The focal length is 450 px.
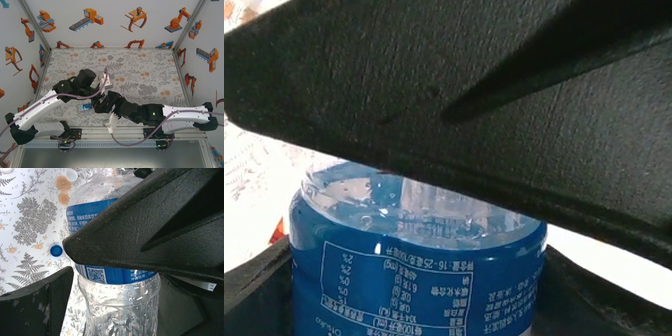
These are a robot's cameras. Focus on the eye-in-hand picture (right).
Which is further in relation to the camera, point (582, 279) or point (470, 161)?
point (582, 279)

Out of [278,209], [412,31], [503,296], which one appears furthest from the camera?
[278,209]

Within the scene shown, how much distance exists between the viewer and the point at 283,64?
62 millimetres

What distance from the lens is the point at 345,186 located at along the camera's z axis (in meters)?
0.107

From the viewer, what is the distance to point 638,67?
0.211 feet

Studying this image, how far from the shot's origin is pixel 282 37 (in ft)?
0.201

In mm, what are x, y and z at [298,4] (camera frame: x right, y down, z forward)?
(-21, -22, 60)

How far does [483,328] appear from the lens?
0.096 meters

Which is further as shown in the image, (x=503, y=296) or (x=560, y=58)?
(x=503, y=296)

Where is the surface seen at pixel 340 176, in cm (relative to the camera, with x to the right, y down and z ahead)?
(-2.7, 0.2, 11.0)

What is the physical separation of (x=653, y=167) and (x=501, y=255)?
0.121 feet

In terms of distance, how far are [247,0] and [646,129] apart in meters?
0.455

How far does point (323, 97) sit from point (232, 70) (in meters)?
0.014

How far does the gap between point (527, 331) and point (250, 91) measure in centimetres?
8.3

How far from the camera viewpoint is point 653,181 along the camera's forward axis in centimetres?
7.1

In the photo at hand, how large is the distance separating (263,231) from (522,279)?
70.0 centimetres

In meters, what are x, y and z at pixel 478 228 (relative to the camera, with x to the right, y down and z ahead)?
(0.007, 0.013, 0.097)

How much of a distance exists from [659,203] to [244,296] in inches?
2.97

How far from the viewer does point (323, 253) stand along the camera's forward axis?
0.094 metres

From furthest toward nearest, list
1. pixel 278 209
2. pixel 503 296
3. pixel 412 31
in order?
pixel 278 209
pixel 503 296
pixel 412 31

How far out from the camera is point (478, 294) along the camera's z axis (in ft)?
0.307

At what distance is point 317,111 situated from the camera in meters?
0.065

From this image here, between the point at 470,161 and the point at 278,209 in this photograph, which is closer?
the point at 470,161
